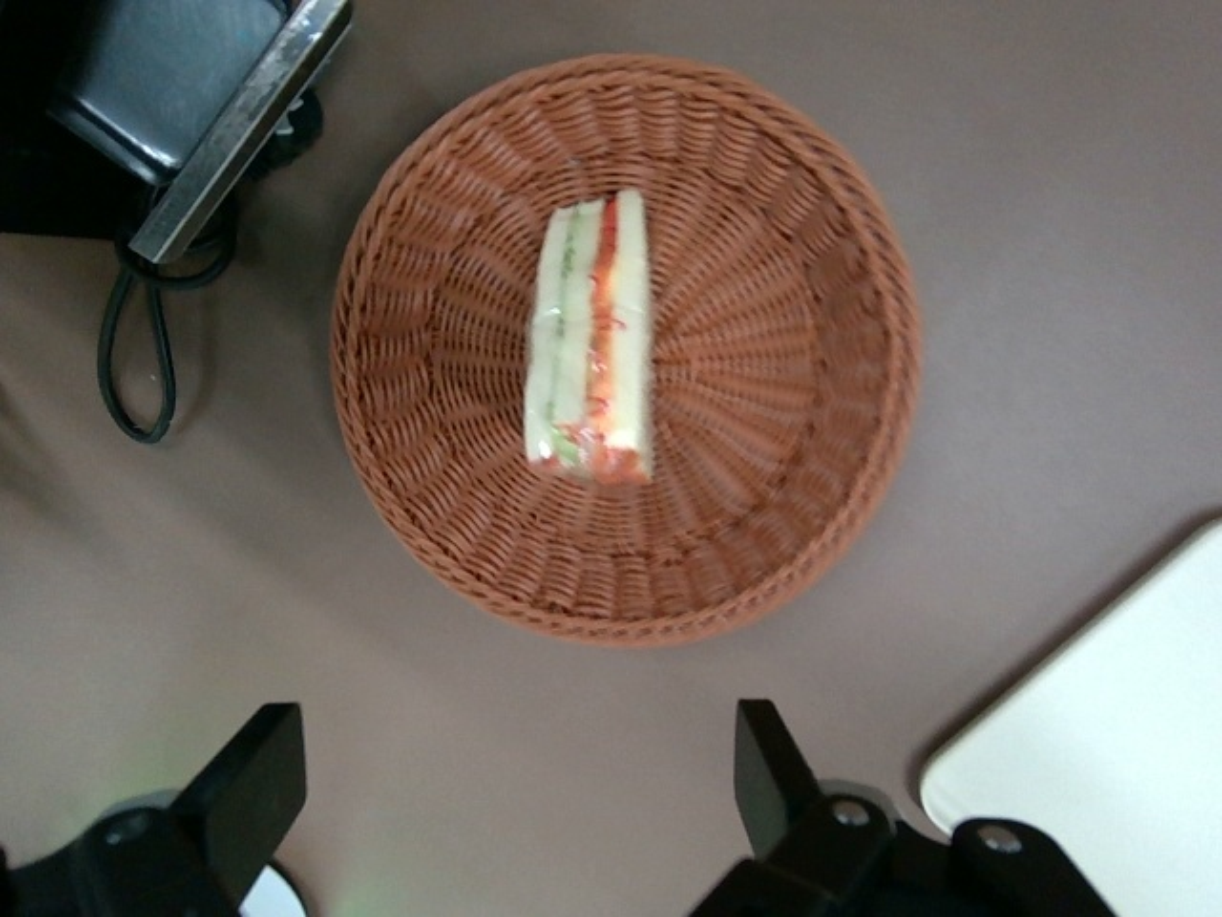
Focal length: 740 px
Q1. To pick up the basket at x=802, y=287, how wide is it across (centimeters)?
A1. 29.1 cm

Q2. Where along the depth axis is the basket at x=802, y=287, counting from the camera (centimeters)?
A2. 39.4 cm

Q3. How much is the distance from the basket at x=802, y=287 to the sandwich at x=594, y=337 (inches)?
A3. 5.2 in

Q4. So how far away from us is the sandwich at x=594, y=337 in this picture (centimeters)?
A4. 32.7 cm

